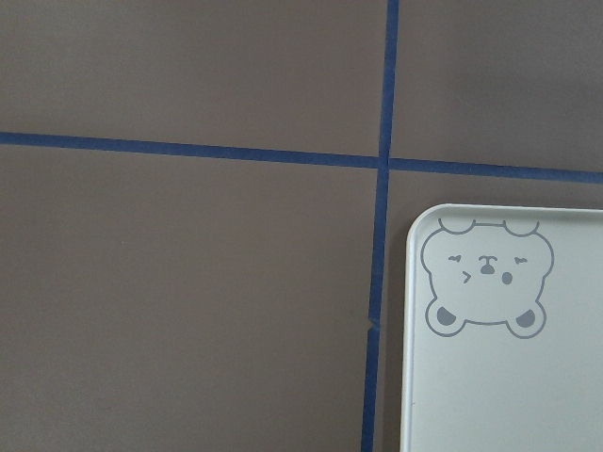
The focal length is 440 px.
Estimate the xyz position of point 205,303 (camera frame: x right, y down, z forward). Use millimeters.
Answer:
(-80, 63, 364)

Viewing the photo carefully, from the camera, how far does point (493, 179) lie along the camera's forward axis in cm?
37.1

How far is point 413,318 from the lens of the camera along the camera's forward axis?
1.191ft

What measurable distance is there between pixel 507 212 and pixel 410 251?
89 millimetres

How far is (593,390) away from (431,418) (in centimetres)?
14.0

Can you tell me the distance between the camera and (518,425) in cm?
36.4

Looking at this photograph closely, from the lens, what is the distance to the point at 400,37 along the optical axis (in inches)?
14.66

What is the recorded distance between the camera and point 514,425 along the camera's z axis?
364mm

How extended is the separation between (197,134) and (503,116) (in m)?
0.260

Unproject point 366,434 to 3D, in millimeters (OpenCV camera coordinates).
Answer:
(53, 171, 363)

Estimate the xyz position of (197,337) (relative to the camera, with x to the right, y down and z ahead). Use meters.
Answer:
(-0.087, 0.091, 0.363)

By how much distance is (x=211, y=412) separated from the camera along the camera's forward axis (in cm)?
36.2

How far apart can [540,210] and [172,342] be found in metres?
0.324

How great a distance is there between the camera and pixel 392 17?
0.373 metres

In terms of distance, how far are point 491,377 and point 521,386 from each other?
0.088 feet

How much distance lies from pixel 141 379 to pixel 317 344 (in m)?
0.147

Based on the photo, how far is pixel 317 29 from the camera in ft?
1.217

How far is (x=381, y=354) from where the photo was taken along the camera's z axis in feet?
1.200
